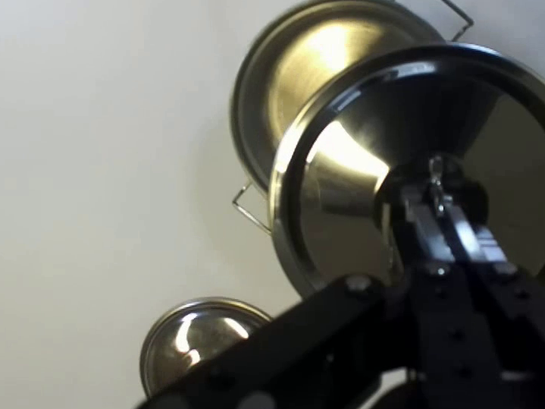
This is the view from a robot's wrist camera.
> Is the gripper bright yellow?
No, it's mostly black.
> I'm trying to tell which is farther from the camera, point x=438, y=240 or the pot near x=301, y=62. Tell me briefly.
The pot near x=301, y=62, I'd say.
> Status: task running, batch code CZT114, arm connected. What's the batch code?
CZT114
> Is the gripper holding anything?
Yes, it appears to be holding a large shiny metal lid.
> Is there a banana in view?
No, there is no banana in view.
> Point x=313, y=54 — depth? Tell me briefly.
Close to 22.2 centimetres.
